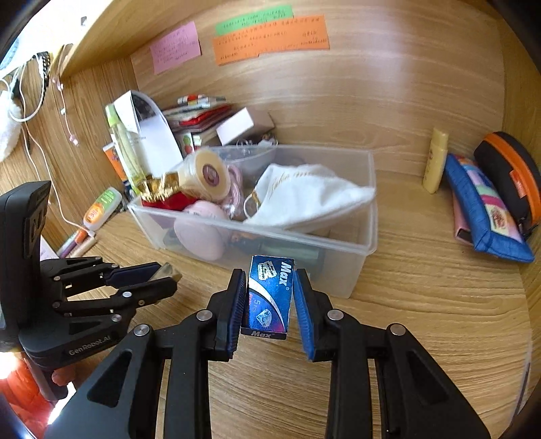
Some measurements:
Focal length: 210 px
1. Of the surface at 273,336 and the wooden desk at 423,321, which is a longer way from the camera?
wooden desk at 423,321
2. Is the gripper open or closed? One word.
Closed
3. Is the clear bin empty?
No, it holds items
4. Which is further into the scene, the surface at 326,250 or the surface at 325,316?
surface at 326,250
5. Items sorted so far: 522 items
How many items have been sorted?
522 items
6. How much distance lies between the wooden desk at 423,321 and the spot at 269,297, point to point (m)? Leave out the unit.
0.138
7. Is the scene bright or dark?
Bright
